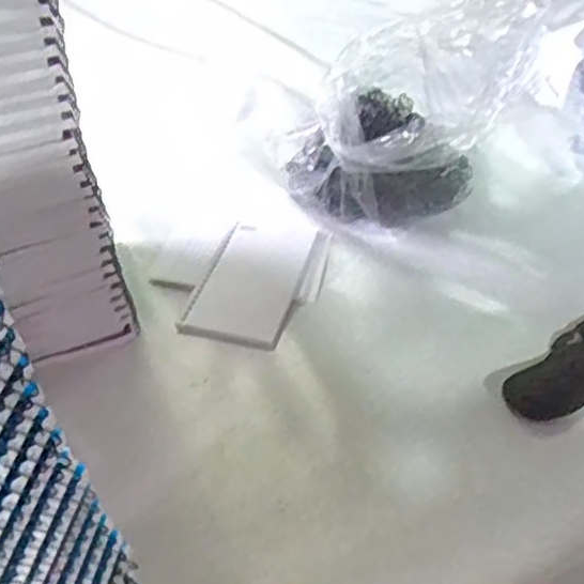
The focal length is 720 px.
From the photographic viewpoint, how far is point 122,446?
47.1 centimetres

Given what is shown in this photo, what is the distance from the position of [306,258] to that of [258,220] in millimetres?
66

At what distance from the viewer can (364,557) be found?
1.341 feet

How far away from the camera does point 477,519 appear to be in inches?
16.53

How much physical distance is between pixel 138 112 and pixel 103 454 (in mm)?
548

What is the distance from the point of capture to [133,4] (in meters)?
1.021

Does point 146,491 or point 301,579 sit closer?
point 301,579

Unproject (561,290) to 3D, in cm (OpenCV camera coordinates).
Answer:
(21.1, -0.1, 56.3)

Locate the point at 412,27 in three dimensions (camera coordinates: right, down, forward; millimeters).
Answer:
(90, -198, 547)

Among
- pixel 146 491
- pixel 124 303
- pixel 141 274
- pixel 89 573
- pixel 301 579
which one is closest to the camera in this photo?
pixel 89 573

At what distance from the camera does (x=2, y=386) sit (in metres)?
0.221

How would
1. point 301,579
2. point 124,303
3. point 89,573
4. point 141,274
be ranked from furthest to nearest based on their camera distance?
point 141,274
point 124,303
point 301,579
point 89,573

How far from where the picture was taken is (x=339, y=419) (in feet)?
1.585

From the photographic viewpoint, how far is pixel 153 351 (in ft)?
1.771

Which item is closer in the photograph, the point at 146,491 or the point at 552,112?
the point at 146,491

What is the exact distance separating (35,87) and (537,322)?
38.0 cm

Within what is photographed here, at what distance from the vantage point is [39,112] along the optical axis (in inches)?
16.93

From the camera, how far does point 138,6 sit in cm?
101.4

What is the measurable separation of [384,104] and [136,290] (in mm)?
257

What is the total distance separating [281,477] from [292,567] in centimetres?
6.4

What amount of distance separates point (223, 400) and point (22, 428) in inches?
10.85

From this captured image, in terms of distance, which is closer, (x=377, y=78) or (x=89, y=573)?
(x=89, y=573)

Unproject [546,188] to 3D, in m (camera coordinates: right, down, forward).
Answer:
(0.231, -0.094, 0.657)
